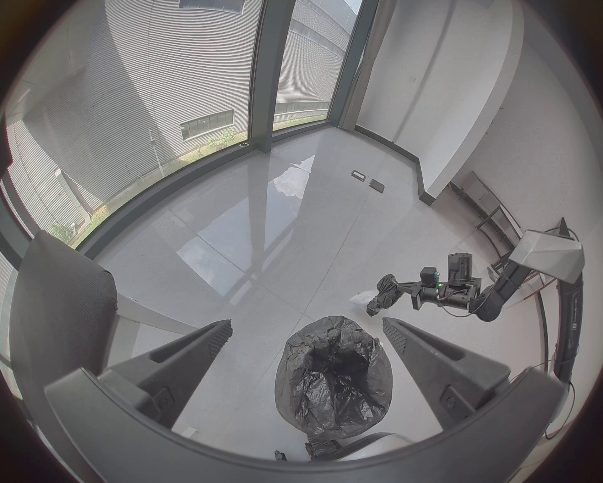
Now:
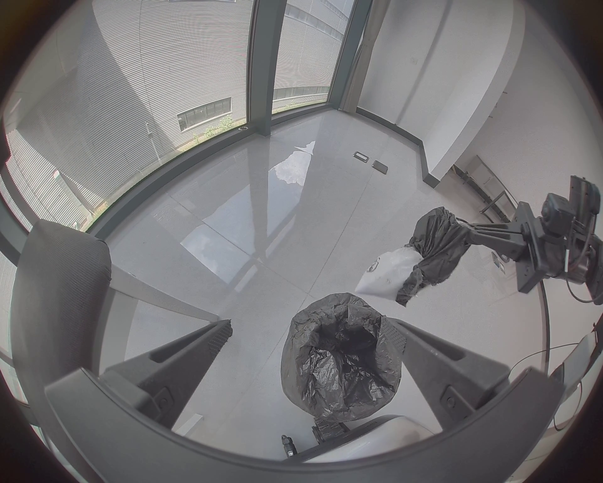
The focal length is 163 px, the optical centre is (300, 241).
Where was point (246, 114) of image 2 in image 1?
[248, 128]
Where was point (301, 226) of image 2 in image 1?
[297, 246]
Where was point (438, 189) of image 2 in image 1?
[434, 207]
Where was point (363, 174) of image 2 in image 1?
[360, 192]
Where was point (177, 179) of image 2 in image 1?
[178, 193]
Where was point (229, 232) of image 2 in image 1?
[227, 250]
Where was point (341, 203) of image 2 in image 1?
[338, 222]
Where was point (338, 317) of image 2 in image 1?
[331, 341]
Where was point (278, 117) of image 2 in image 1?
[279, 134]
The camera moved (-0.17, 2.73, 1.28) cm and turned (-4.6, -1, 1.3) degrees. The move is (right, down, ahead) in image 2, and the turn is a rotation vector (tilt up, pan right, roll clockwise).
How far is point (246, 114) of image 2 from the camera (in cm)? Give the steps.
Match in image 1: (248, 128)
Lens distortion: too large to triangulate
Estimated depth ≈ 90.7 cm
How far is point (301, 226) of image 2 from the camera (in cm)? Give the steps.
Match in image 1: (297, 246)
Lens distortion: small
With the camera's turn undone = (297, 246) rotated by (4.6, 1, -1.3) degrees = (300, 233)
Parallax in y = 233 - 226 = 7 px, too small to triangulate
Estimated depth ≈ 67.8 cm
